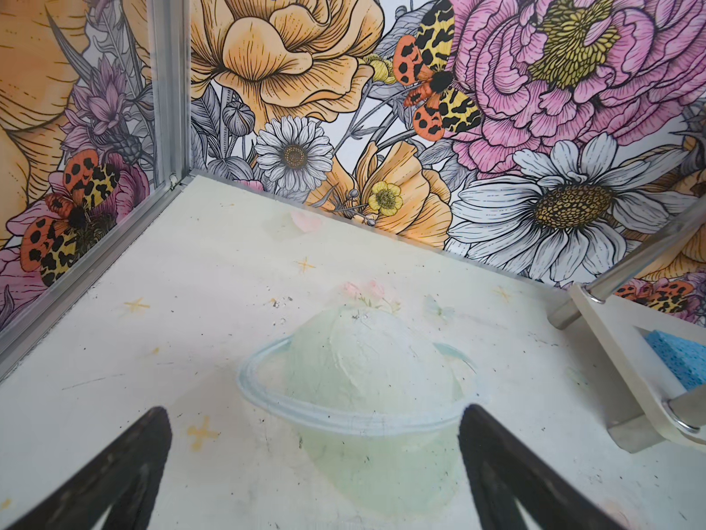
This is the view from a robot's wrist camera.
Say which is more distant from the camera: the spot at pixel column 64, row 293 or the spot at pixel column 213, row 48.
The farther one is the spot at pixel column 213, row 48.
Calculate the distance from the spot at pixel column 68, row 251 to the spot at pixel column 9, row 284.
Just about 3 inches.
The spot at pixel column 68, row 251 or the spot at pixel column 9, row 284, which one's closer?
The spot at pixel column 9, row 284 is nearer the lens.
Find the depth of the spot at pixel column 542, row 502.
3 inches, roughly.
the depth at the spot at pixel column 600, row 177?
19 inches or so.
